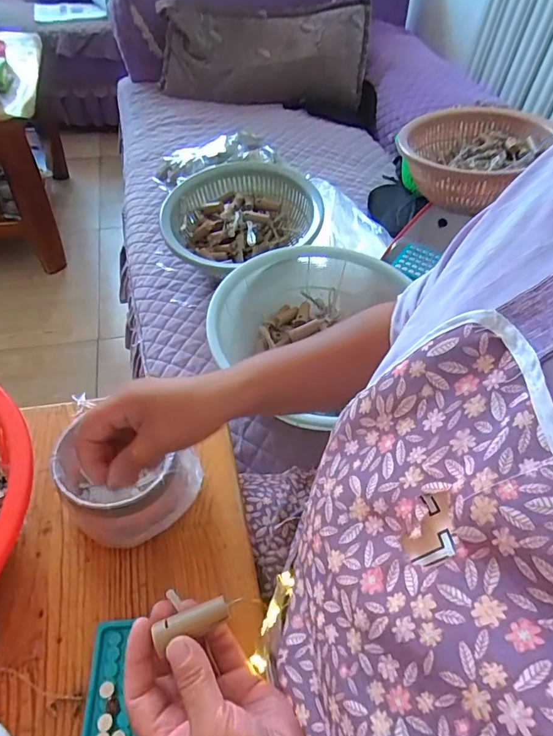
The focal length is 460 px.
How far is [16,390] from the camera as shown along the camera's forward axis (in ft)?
3.89

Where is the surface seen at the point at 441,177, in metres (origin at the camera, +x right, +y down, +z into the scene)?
(0.281, -0.324, 0.777)

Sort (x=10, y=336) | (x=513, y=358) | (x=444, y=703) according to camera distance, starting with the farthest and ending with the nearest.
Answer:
(x=10, y=336) → (x=513, y=358) → (x=444, y=703)

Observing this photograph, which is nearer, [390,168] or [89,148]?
[390,168]

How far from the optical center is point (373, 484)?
24.1 cm

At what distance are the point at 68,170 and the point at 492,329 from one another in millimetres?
2126

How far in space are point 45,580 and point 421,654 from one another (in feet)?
1.27

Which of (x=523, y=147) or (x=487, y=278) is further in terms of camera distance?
(x=523, y=147)

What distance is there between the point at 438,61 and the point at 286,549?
146.1cm

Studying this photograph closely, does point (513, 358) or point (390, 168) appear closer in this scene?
point (513, 358)

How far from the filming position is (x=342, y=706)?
0.21m

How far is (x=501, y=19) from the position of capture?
1204mm

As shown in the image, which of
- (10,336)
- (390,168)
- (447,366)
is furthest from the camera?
(10,336)

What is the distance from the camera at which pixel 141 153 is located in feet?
4.03

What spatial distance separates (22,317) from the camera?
1.40 meters

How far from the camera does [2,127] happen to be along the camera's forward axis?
1.18 meters

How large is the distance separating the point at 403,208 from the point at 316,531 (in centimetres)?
89.5

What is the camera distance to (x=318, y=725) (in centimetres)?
24.0

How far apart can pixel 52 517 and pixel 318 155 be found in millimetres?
1072

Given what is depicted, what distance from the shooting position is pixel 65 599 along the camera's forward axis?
0.43m

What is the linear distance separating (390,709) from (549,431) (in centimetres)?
13.6

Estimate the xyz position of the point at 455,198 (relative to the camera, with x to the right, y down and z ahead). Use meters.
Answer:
(0.317, -0.299, 0.805)

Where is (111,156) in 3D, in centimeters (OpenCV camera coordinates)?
(-73.8, -94.6, 205.0)
